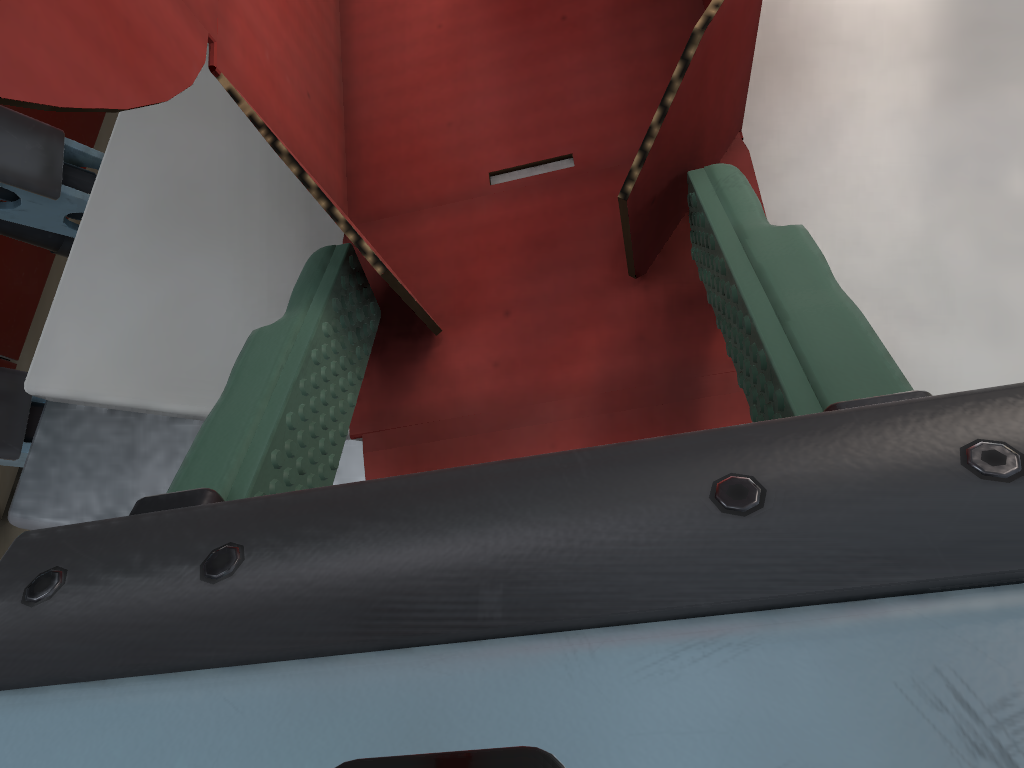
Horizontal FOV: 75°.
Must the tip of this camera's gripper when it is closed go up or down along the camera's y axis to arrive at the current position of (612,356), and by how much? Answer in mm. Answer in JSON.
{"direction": "down", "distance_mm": 24}

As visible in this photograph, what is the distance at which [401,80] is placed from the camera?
18.7cm

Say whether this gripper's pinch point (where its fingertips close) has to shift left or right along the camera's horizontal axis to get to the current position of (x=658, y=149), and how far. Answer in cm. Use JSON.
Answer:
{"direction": "right", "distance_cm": 2.4}

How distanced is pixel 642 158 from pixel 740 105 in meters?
0.047

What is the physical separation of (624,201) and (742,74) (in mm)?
45

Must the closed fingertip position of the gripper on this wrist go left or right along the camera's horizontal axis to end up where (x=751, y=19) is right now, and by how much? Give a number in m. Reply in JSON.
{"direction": "right", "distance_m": 0.042}

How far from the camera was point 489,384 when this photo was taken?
6.16 inches

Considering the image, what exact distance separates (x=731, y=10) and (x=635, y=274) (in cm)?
5.3

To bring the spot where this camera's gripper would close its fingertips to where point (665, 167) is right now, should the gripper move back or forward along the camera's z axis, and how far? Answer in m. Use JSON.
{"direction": "back", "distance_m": 0.022}

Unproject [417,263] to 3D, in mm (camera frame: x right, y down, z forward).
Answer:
(-24, -31, 170)

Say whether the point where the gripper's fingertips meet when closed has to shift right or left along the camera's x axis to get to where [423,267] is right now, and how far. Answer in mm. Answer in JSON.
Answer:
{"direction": "left", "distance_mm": 25}

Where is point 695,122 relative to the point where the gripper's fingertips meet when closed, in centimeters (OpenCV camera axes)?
(3.3, -1.9, -2.1)

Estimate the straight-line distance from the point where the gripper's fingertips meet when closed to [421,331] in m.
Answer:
0.033

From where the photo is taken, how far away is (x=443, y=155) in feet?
0.582

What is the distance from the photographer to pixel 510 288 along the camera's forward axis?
16.2 centimetres

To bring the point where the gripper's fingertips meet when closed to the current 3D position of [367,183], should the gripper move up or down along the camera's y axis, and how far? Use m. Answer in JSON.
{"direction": "up", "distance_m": 0.023}

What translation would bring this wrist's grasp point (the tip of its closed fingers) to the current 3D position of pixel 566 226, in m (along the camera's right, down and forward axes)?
(0.011, -0.008, 0.014)

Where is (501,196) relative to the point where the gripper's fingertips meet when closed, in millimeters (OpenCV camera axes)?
(-5, -17, 21)

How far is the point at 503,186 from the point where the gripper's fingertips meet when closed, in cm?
2.9

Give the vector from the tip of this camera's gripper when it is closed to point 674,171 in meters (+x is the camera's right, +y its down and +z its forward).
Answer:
(0.030, -0.012, -0.016)
